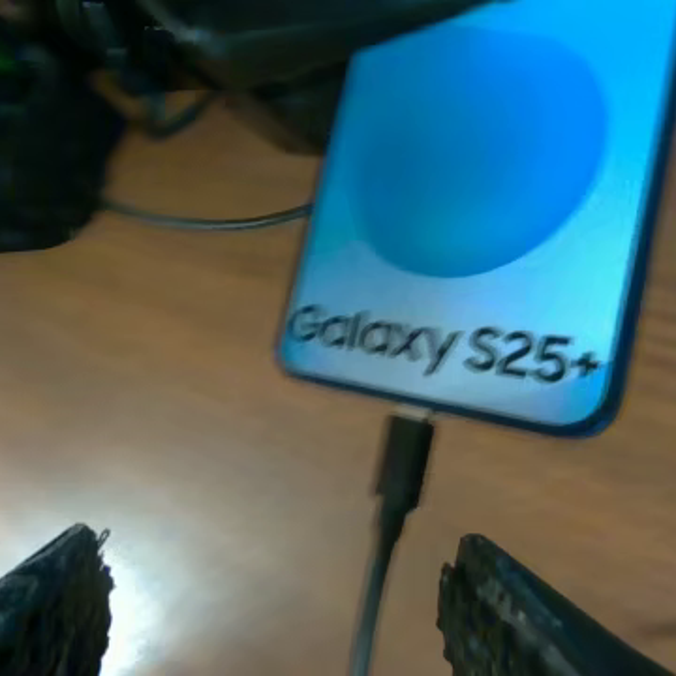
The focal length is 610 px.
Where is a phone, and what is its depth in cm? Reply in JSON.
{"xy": [462, 310], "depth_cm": 12.3}
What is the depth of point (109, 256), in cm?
55.6
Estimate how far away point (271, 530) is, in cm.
36.2
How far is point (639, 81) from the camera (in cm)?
11.5
